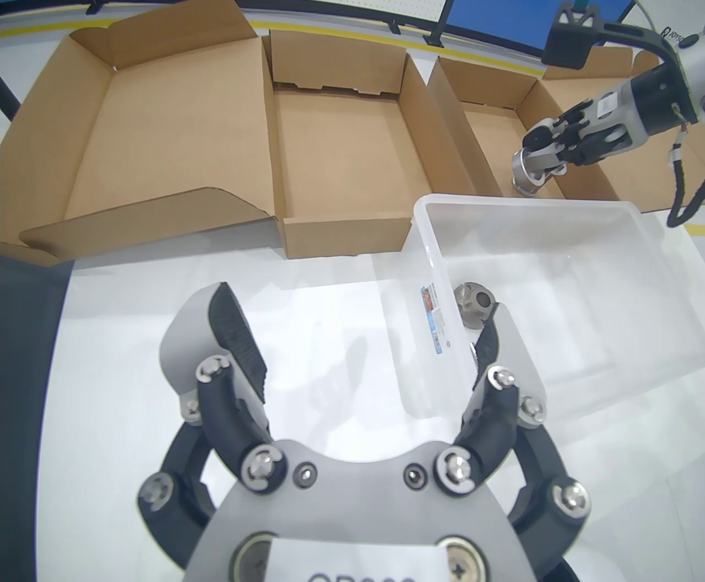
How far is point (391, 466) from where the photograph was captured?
0.060 m

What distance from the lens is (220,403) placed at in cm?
7.5

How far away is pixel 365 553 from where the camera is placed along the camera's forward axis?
47mm

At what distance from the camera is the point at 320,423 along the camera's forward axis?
0.775 ft

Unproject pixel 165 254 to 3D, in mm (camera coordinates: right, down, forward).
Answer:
(-191, -41, 272)

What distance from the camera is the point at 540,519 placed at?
59mm

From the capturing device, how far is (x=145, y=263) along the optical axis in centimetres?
26.5

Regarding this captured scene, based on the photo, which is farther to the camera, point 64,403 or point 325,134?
point 325,134

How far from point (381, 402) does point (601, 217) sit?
0.335m

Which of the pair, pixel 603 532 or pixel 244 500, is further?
pixel 603 532

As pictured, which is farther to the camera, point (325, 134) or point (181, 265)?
point (325, 134)

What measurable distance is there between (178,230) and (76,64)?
283 millimetres

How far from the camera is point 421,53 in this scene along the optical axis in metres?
1.365

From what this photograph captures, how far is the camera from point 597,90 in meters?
0.422

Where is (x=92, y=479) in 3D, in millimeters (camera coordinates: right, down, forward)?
(-204, 149, 192)

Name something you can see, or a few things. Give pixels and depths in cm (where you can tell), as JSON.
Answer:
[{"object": "flanged hub", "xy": [474, 300], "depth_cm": 29.3}, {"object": "clear tray", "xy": [529, 204]}]

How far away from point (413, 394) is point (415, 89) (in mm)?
417

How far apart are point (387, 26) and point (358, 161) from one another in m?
1.717
